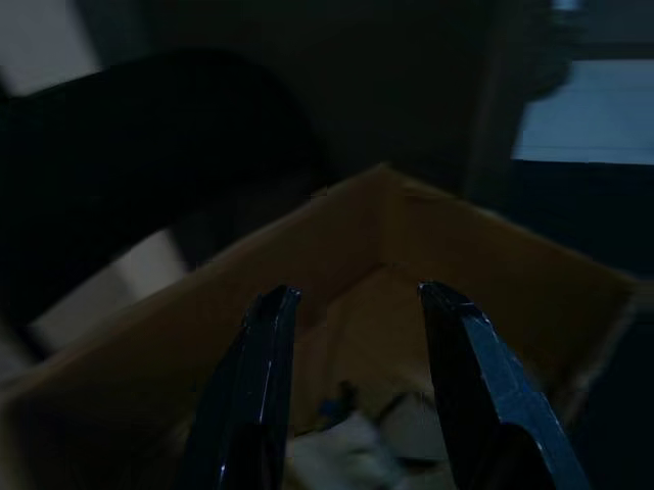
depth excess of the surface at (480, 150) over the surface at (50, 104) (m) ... 0.195
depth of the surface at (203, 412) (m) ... 0.068
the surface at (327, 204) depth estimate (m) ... 0.476
